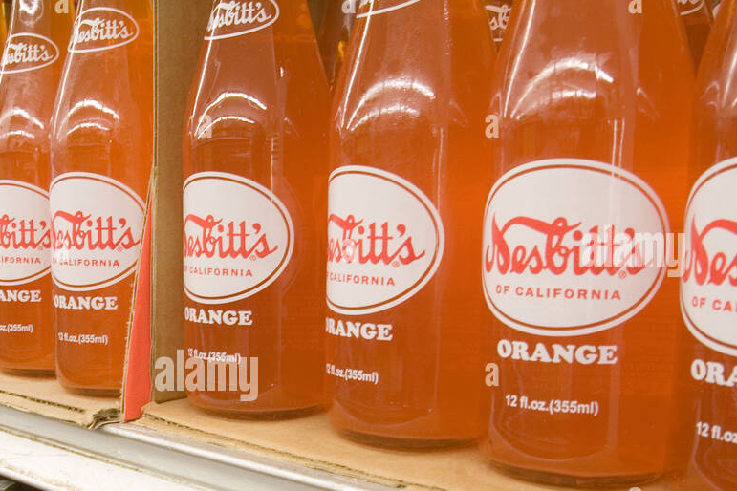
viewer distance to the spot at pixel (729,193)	356 millimetres
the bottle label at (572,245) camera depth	389 millimetres
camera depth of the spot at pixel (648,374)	398 millimetres
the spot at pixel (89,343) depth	539 millimetres
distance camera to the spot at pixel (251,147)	489 millimetres
